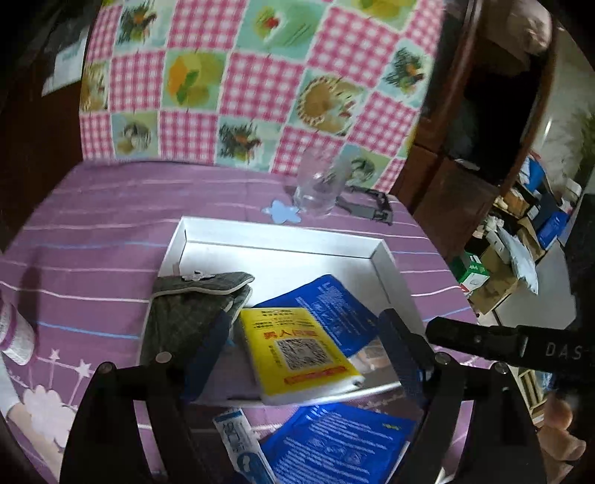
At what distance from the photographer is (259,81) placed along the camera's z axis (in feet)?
0.978

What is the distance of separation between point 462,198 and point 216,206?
2.252 ft

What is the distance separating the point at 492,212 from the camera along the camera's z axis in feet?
3.152

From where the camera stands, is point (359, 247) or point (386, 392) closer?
point (386, 392)

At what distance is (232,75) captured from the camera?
0.283 m

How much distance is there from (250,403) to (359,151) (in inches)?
18.22

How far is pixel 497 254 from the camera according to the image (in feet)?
2.691

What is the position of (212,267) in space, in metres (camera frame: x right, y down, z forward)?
(-0.104, 0.021, 0.249)

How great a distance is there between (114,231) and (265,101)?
0.320 metres

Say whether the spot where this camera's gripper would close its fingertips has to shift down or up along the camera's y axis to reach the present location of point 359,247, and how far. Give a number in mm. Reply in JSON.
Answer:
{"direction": "up", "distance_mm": 38}

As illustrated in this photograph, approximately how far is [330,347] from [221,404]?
0.300ft

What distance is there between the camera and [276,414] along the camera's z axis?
0.508 ft

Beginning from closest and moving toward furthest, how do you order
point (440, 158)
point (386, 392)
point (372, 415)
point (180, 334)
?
point (180, 334) → point (372, 415) → point (386, 392) → point (440, 158)

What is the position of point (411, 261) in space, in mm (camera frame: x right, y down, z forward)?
(184, 20, 354)

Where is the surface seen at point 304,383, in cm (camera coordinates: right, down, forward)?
(0.1, 8.0, 12.0)

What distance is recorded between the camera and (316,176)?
1.078 feet

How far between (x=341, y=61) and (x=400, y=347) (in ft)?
1.294

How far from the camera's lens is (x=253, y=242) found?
28.1 cm

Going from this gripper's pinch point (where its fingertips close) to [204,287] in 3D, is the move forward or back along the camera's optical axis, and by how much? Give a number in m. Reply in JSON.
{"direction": "forward", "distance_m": 0.026}

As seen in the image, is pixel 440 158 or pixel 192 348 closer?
pixel 192 348

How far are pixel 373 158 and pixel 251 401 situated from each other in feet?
1.575

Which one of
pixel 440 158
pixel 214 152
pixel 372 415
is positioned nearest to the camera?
pixel 372 415

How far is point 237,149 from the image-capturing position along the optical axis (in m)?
0.413

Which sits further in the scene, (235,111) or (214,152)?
(214,152)

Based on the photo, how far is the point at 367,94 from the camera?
0.324m

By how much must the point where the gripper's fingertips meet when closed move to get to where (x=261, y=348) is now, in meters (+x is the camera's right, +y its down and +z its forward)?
(-0.028, 0.033, 0.015)

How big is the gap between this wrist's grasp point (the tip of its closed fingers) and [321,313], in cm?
10.8
